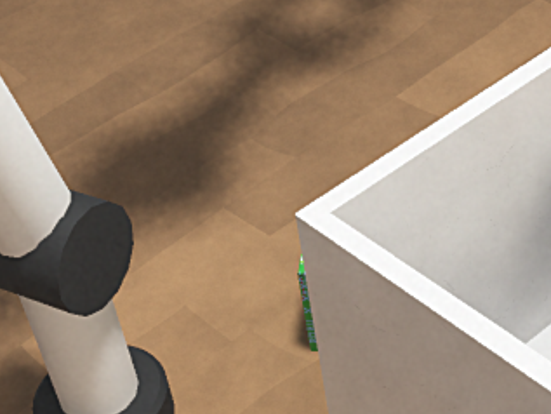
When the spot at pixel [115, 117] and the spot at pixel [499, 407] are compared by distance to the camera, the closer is the spot at pixel [499, 407].
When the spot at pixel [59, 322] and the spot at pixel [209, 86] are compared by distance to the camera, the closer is the spot at pixel [59, 322].
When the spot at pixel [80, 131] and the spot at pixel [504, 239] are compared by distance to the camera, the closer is the spot at pixel [504, 239].
